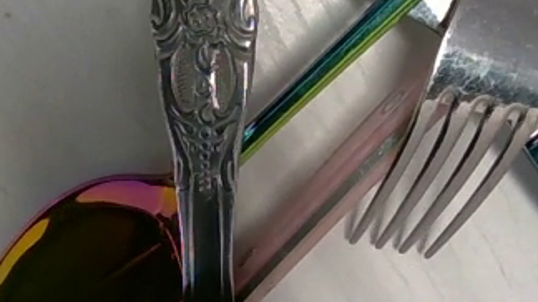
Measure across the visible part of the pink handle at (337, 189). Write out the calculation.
Actual span: about 1.3 cm
Edges: (317, 170), (354, 206)
Apparent span = sqrt((354 - 317)^2 + (206 - 170)^2) = 52 px
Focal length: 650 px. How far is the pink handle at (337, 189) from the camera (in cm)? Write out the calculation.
Distance = focal length * actual span / apparent span = 650 * 1.3 / 52 = 16.2 cm
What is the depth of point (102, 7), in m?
0.13
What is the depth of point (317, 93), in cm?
14.0
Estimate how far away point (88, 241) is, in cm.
13.5
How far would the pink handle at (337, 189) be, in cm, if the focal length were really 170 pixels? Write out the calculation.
Distance = focal length * actual span / apparent span = 170 * 1.3 / 52 = 4.2 cm
